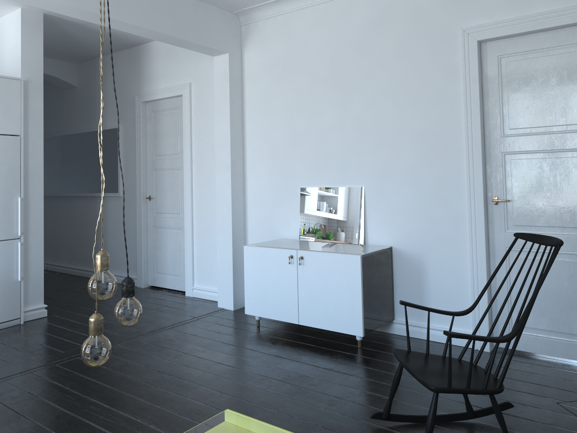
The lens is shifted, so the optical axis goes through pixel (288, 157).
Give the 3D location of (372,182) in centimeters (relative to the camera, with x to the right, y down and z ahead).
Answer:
(73, 22, 435)

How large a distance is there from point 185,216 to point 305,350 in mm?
2496

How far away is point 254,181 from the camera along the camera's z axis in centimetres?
518

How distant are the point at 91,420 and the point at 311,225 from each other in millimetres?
2464

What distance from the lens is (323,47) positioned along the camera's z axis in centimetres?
469

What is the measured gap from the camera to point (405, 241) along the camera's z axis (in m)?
4.15

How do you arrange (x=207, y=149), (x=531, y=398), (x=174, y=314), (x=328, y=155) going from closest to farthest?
(x=531, y=398) → (x=328, y=155) → (x=174, y=314) → (x=207, y=149)

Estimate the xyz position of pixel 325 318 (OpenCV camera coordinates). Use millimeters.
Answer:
(294, 1287, 3957)

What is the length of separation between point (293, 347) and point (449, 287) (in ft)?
4.33

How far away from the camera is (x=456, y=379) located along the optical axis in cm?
235

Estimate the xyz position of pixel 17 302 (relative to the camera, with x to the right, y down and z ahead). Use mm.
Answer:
(-2583, 1381, 4724)

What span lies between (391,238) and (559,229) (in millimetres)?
1277

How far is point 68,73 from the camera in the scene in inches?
284

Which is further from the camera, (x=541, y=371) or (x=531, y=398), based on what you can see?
(x=541, y=371)

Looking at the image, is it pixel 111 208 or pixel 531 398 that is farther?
pixel 111 208

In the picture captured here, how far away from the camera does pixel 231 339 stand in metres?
4.14

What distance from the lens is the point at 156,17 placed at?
4444mm

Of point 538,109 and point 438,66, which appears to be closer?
point 538,109

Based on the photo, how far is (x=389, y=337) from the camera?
4082mm

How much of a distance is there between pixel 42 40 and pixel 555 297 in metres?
5.19

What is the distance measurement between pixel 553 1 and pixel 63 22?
15.6 feet

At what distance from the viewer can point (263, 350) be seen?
3862 mm

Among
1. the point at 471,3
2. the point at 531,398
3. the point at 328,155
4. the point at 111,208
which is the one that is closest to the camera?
the point at 531,398
